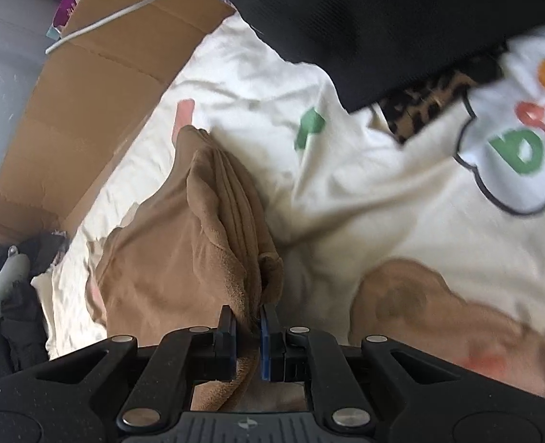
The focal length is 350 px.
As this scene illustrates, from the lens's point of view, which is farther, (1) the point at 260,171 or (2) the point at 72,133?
(2) the point at 72,133

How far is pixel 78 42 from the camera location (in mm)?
439

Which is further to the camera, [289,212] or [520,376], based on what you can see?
[289,212]

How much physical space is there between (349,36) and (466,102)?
0.309ft

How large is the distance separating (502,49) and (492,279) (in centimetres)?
15.6

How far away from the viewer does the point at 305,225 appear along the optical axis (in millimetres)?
275

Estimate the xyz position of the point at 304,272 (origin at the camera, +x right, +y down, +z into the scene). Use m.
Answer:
(0.025, 0.039, 0.272)

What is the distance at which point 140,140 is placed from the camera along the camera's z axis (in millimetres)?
544

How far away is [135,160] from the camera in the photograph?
534mm

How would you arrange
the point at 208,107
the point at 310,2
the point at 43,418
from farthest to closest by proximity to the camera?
the point at 208,107 > the point at 310,2 > the point at 43,418

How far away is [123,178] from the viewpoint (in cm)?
55.2

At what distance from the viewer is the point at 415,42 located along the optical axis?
0.203 meters

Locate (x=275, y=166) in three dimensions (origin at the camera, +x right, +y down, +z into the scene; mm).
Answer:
(3, -51, 323)

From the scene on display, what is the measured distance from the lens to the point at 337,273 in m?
0.250

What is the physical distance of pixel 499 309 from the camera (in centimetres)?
16.7

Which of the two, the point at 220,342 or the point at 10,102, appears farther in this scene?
the point at 10,102

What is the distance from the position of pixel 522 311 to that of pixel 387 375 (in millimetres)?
149

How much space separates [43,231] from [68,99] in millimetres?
462

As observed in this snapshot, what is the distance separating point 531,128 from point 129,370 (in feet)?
0.792

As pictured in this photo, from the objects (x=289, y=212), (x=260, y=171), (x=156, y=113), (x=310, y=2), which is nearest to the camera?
(x=310, y=2)

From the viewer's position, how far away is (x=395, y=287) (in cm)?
21.6

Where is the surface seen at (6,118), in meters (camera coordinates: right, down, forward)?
(-0.548, -0.220, 0.561)

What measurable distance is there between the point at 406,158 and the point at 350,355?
0.179 m
